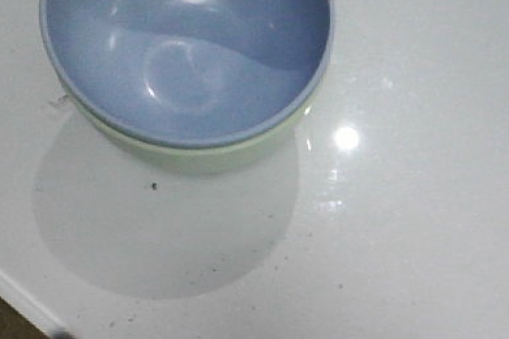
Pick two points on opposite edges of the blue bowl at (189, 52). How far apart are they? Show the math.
Physical size ≈ 12.7 cm
Edge pixels: (48, 54), (328, 54)
Size in the image = 328 − 48 = 280 px
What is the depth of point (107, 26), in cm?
33.7
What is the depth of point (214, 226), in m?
0.340
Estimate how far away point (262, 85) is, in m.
0.346
